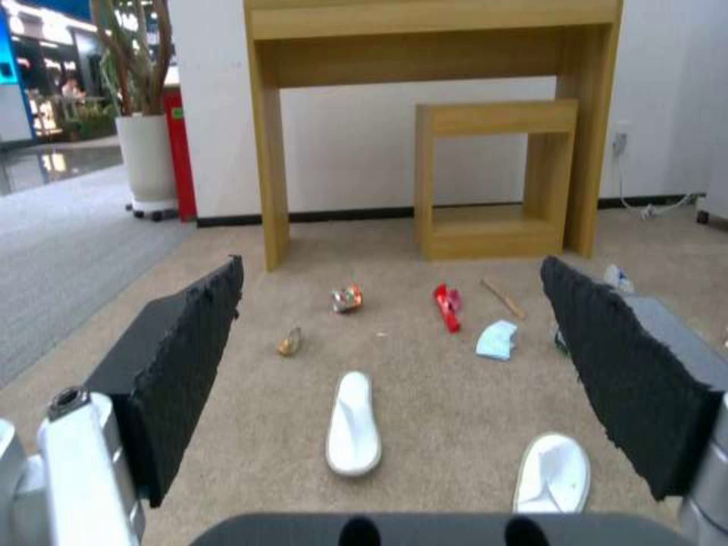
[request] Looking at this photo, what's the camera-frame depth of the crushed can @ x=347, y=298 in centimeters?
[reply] 120.1 cm
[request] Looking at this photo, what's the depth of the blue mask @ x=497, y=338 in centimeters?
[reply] 99.4 cm
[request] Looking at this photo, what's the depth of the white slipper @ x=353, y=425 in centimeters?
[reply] 73.6 cm
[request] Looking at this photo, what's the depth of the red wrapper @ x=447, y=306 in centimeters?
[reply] 115.7 cm
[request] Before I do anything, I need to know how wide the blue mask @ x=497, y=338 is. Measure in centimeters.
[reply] 9.0 cm
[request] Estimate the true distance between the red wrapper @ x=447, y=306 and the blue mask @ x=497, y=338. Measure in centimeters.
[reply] 19.9 cm
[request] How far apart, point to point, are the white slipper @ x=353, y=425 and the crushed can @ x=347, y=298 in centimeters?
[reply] 49.5 cm
